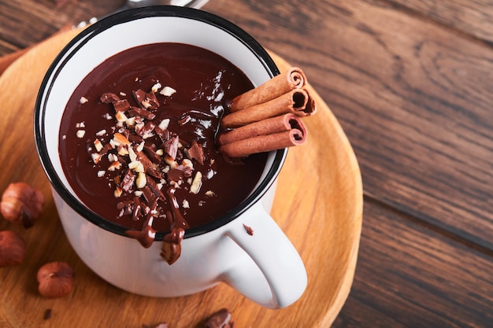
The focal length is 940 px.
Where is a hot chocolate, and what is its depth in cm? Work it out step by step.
Pixel: (155, 138)
Endpoints: (153, 44), (158, 230)
Size in pixels = sqrt((158 - 153)**2 + (230 - 44)**2) = 186 px
True size ~ 6.6 cm
Distance from the camera = focal length * true size / size in pixels = 940 * 6.6 / 186 = 33.4 cm
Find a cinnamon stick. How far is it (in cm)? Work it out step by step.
Pixel: (263, 136)
Endpoints: (220, 146), (304, 127)
Size in pixels = sqrt((304 - 220)**2 + (146 - 127)**2) = 86 px
True size ~ 3.0 cm
Distance from the camera = focal length * true size / size in pixels = 940 * 3.0 / 86 = 32.8 cm
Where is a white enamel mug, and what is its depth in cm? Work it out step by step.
Pixel: (200, 245)
Endpoints: (101, 20), (259, 304)
Size in pixels = sqrt((259 - 101)**2 + (304 - 20)**2) = 325 px
True size ~ 11.5 cm
Distance from the camera = focal length * true size / size in pixels = 940 * 11.5 / 325 = 33.3 cm
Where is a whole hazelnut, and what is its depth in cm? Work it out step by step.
Pixel: (55, 279)
Endpoints: (40, 293), (69, 266)
Size in pixels = sqrt((69 - 40)**2 + (293 - 266)**2) = 40 px
True size ~ 1.5 cm
Distance from the camera = focal length * true size / size in pixels = 940 * 1.5 / 40 = 35.2 cm
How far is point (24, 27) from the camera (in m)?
0.450
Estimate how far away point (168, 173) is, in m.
0.330
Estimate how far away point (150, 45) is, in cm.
35.5
